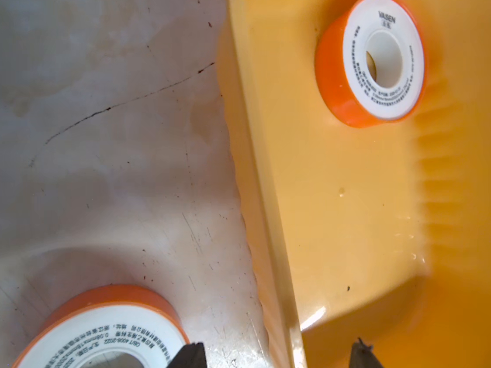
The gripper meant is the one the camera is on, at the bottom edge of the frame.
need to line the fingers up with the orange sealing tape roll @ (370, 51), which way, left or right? right
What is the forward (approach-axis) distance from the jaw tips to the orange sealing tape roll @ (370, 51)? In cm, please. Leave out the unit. 13.8
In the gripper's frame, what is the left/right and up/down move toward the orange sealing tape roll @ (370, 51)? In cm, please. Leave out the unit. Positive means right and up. (6.2, 8.2)
